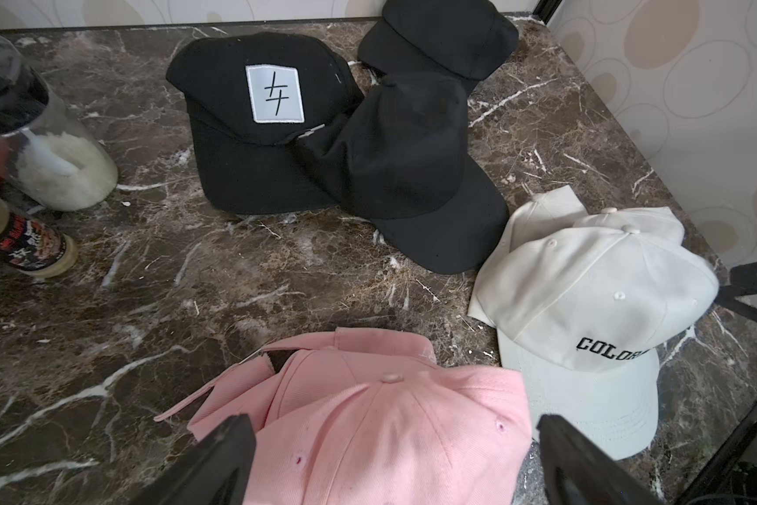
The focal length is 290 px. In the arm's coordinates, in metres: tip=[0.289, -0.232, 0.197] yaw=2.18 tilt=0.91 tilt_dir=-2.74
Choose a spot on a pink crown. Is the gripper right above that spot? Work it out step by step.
Pink crown: at (385, 460)
Spot straight below the gripper: (358, 416)
Error right in the image ≈ 0.012 m
Error up in the image ≈ -0.018 m
Image right, in the arm's axes = (cos(yaw), sin(yaw)) = (cos(2.18), sin(2.18)) = (-0.572, 0.820)
Image up, in the arm's axes = (-sin(yaw), cos(yaw)) = (-0.820, -0.572)
Move = error right × image right + error up × image up = 0.012 × (-0.572, 0.820) + (-0.018) × (-0.820, -0.572) = (0.008, 0.020) m
Target = tip + move = (0.289, -0.232) + (0.008, 0.020) = (0.297, -0.212) m
Distance to move = √(0.008² + 0.020²) = 0.022 m
Lined up (within 0.02 m)? 0.022 ≥ 0.02, so no
